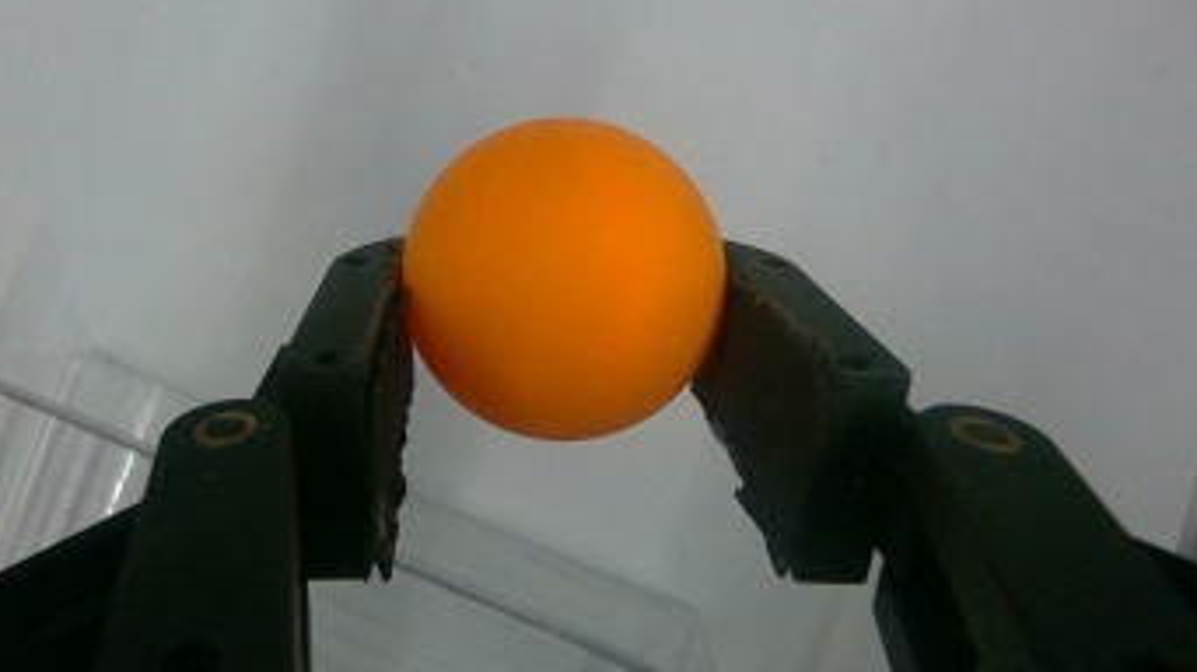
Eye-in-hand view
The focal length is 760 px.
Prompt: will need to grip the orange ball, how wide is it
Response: 3.4cm

